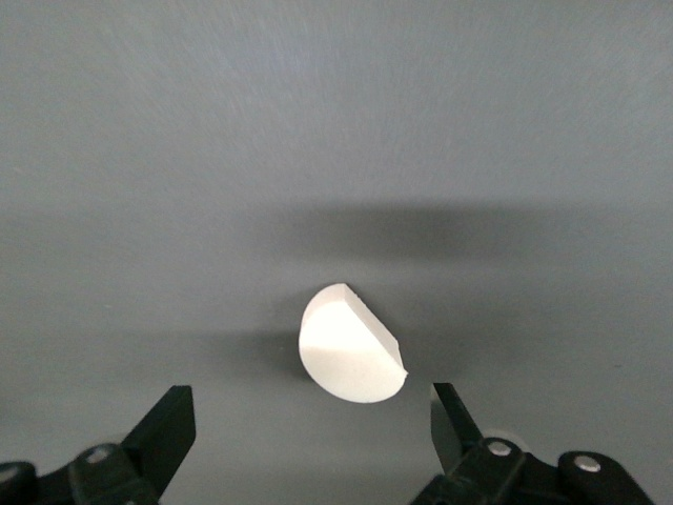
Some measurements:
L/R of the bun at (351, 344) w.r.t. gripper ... right
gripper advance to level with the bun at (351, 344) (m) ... 0.04
